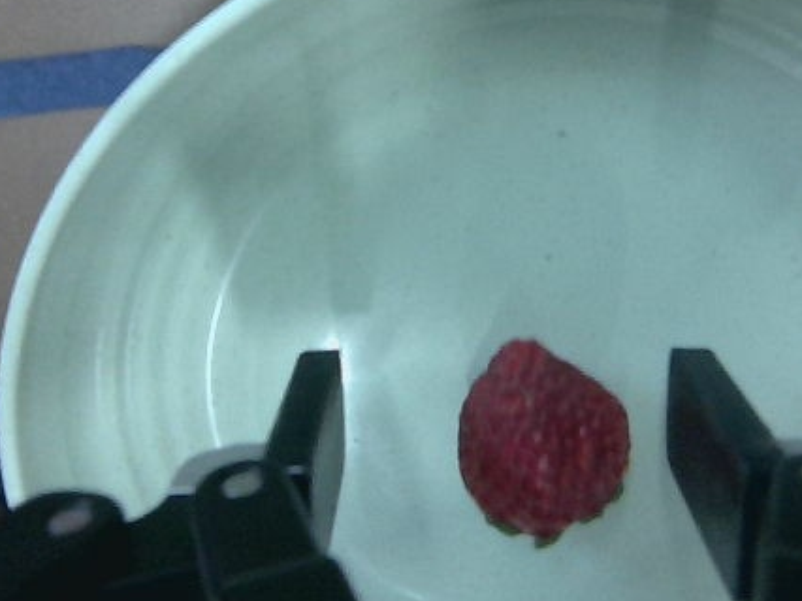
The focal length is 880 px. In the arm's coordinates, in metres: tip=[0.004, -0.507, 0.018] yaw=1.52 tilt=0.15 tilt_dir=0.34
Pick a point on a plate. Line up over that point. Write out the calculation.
Plate: pixel (620, 125)
Where the gripper would land: (507, 392)
Gap right in the picture ≈ 0.022 m
Gap up in the picture ≈ 0.046 m
Picture right, in the arm's axes = (cos(yaw), sin(yaw)) = (cos(1.52), sin(1.52)) = (0.051, 0.999)
Picture up, in the arm's axes = (-sin(yaw), cos(yaw)) = (-0.999, 0.051)
Move = gap right * picture right + gap up * picture up = 0.022 * (0.051, 0.999) + 0.046 * (-0.999, 0.051) = (-0.045, 0.024) m
New position = tip + move = (0.004, -0.507) + (-0.045, 0.024) = (-0.041, -0.483) m
Length of the move = sqrt((-0.045)^2 + 0.024^2) = 0.051 m
Already lined up (within 0.02 m)? 0.051 >= 0.02, so no
